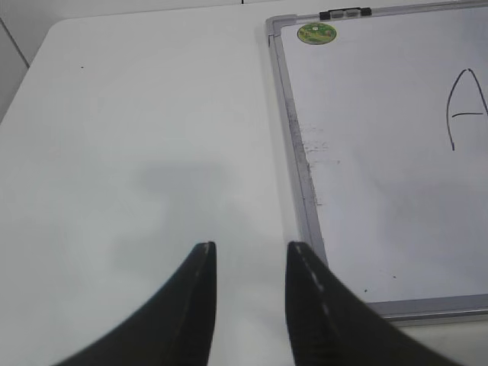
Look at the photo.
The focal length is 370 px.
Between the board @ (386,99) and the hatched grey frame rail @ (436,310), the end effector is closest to the hatched grey frame rail.
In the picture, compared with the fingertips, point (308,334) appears lower.
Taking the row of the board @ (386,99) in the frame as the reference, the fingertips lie below it.
